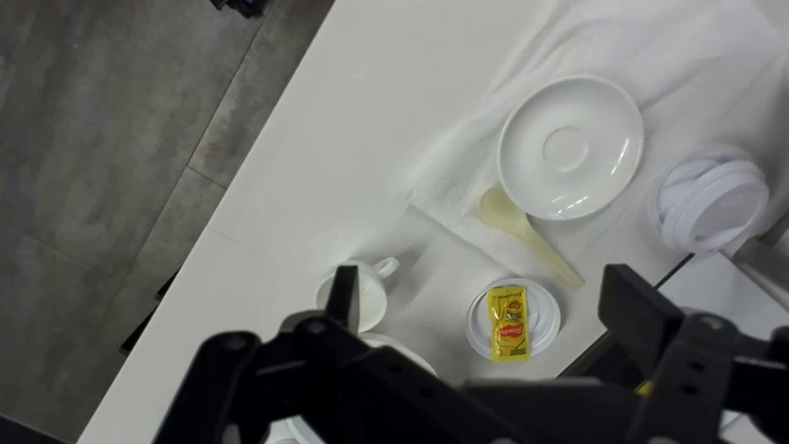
<question>If the pale spoon at <523, 234> were pushed toward the right edge of the photo, would it get horizontally farther from the cup at <371, 298>?</question>
<answer>yes</answer>
<question>If the cup at <371, 298> were in the middle of the frame, which direction, left or right, would the camera turn to put the yellow packet at <509, 324> there instead?</question>
<answer>right</answer>
